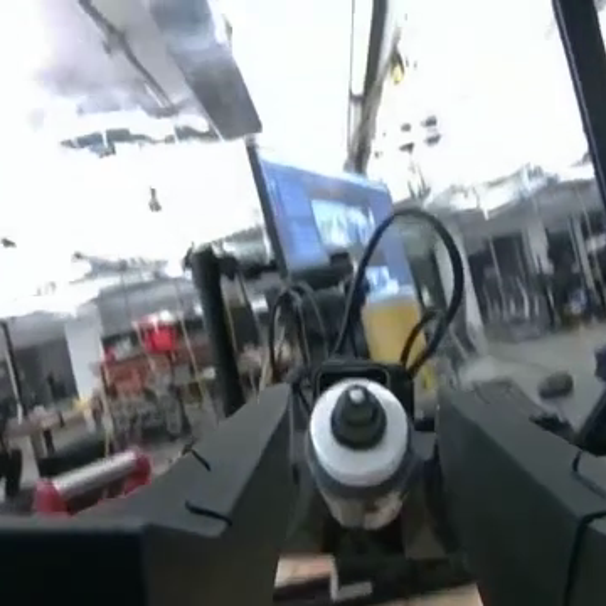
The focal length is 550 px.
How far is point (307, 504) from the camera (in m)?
0.221
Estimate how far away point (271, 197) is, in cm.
96.2
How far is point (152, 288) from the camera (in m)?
4.583
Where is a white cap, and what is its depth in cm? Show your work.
Position in the image: (357, 462)
Edges: (310, 433), (409, 433)
Size in the image = 409 − 310 = 99 px
Physical size ≈ 2.9 cm
Distance = focal length × physical size / size in the image = 550 × 2.9 / 99 = 16.1 cm
